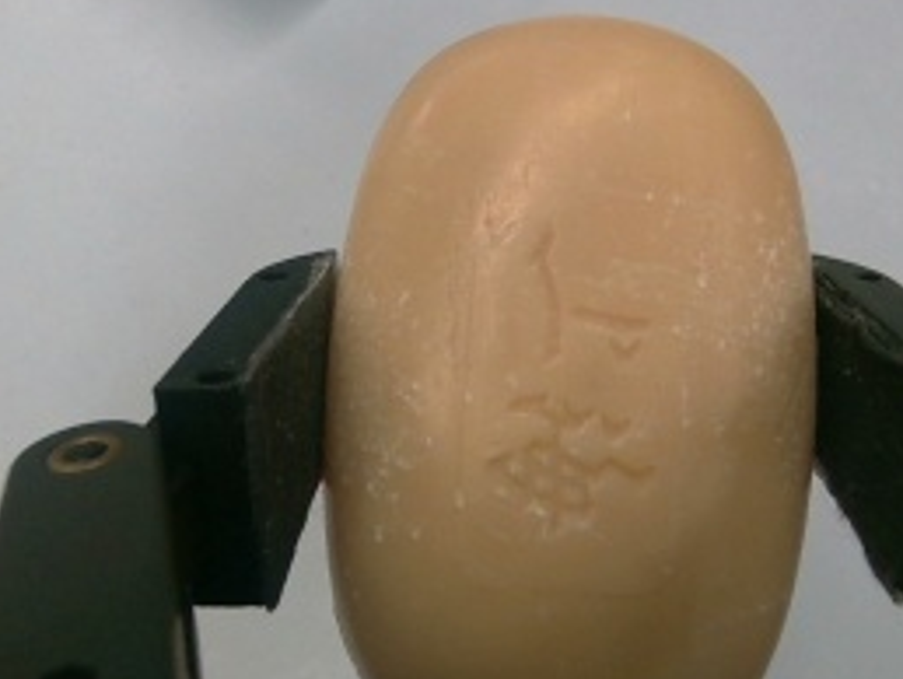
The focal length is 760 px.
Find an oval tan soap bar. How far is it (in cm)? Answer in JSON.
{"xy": [572, 351], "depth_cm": 8.2}
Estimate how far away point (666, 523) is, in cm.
8.1
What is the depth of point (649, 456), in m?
0.08
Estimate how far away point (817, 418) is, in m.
0.10
